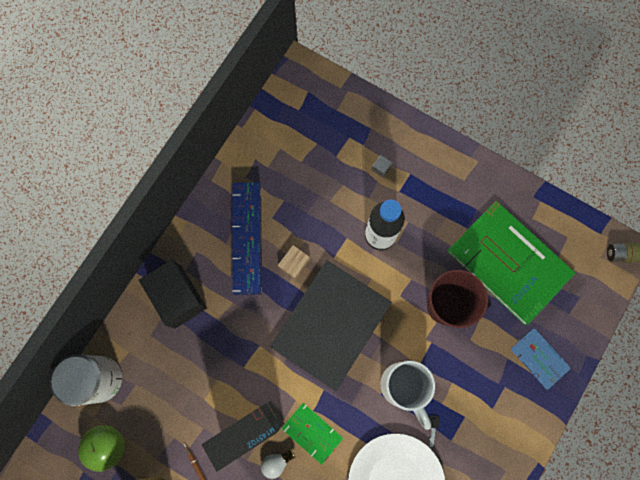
What depth does the camera see the box at pixel x=243, y=436 at? Use m.
0.85

depth from camera for the cube at pixel x=381, y=166
Use m.
1.08

please estimate depth for the spot at pixel x=189, y=282
Use m.
1.03

Which is the more faraway one, the spot at pixel x=528, y=162 or the block at pixel x=294, y=262?
spot at pixel x=528, y=162

Estimate the distance between the camera and the spot at pixel x=551, y=77. Use m.
1.95

